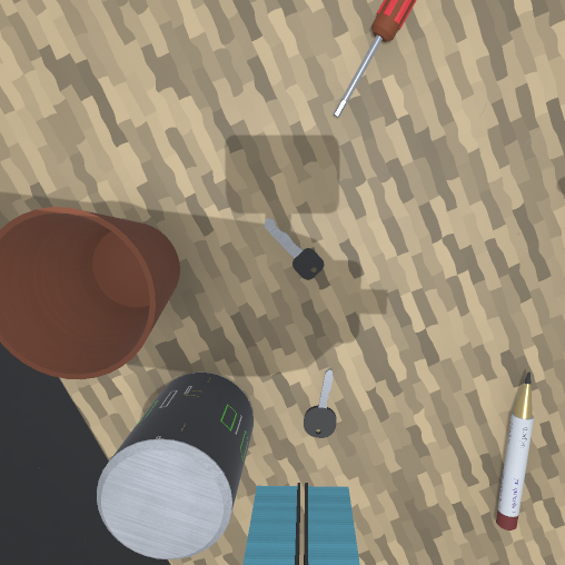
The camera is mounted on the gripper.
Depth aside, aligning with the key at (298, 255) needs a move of 0.5 centimeters to the left and 2.8 centimeters up.
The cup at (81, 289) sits 27.7 centimeters from the gripper's fingertips.
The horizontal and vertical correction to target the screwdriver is 4.7 centimeters to the right and 16.3 centimeters up.
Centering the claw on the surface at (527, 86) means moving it 14.3 centimeters to the right and 13.6 centimeters up.
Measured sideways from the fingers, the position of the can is 6.7 centimeters to the left.
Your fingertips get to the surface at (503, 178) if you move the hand 13.2 centimeters to the right, 7.9 centimeters up and 25.2 centimeters forward.
